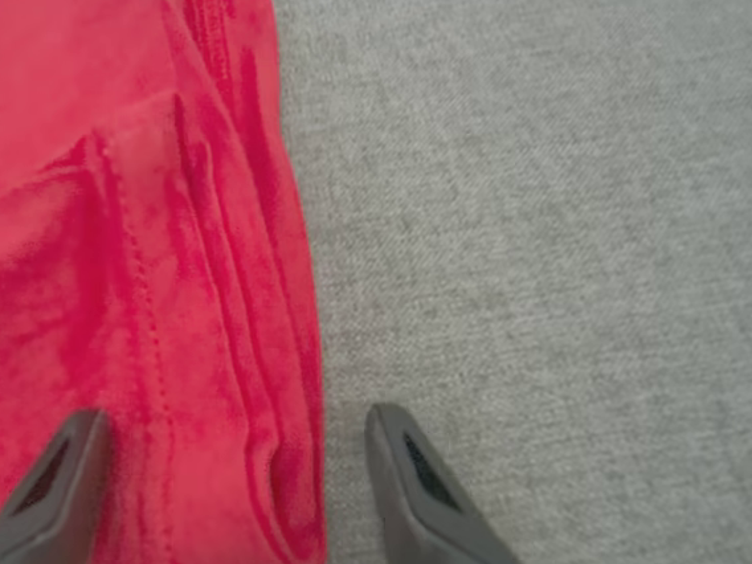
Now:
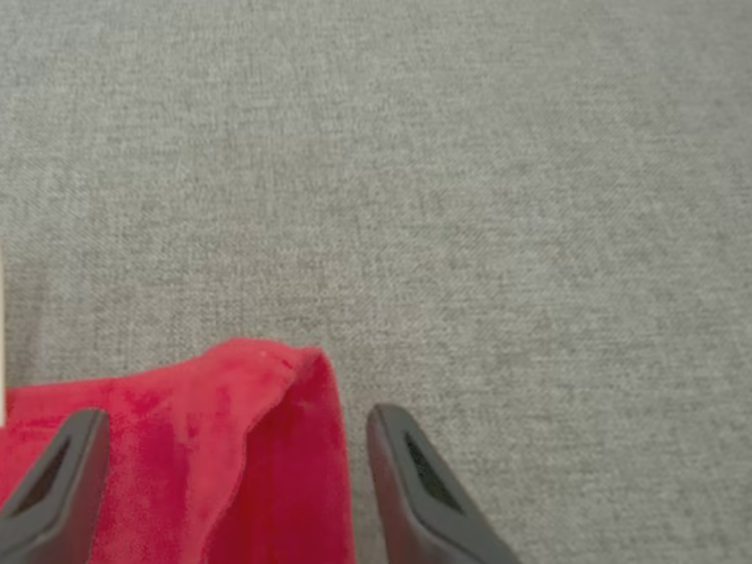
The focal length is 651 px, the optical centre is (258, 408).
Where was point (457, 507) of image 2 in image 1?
on the gripper
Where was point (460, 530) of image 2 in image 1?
on the gripper
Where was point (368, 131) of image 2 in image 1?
out of view
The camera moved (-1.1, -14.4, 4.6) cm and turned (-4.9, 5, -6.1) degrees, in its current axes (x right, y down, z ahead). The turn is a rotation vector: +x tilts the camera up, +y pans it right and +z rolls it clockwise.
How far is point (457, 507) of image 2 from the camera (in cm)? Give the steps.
In image 1: it moves with the camera, so can't triangulate
Depth by eye: about 8.8 cm
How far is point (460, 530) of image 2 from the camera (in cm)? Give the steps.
In image 1: it moves with the camera, so can't triangulate
Depth by eye: about 8.3 cm
